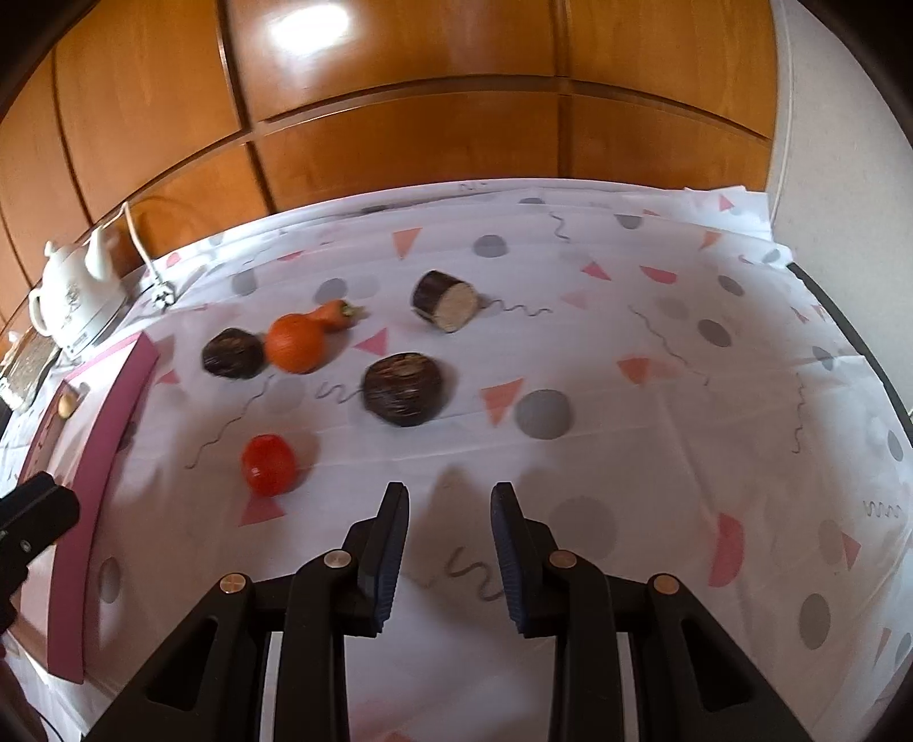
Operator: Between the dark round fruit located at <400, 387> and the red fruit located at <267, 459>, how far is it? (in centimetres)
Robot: As the crow flies, the red fruit located at <267, 459> to the dark round fruit located at <400, 387> is 7.4 centimetres.
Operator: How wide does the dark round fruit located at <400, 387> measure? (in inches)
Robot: The physical width of the dark round fruit located at <400, 387> comes out to 1.6 inches.
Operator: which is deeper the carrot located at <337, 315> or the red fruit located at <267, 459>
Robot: Depth comparison of the carrot located at <337, 315> and the red fruit located at <267, 459>: the farther is the carrot.
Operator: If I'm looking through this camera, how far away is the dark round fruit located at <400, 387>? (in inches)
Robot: The dark round fruit located at <400, 387> is at a depth of 6.7 inches.
